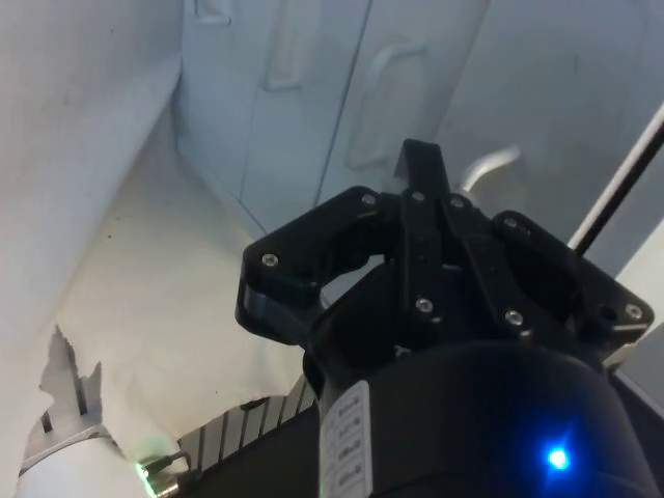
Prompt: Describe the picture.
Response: A black robot gripper with a glowing blue light is seen from above, in front of pale panels with handles and a whitish sheet-like surface.

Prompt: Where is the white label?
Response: The white label is on the side of the black gripper's body.

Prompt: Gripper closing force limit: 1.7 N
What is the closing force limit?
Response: The closing force limit is 1.7 N.

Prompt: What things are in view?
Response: A black gripper, a blue light, a white label, pale panels with handles, a whitish sheet-like surface and a dark slatted surface.

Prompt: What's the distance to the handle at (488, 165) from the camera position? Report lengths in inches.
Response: 10.4in

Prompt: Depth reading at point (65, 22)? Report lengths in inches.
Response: 15.8in

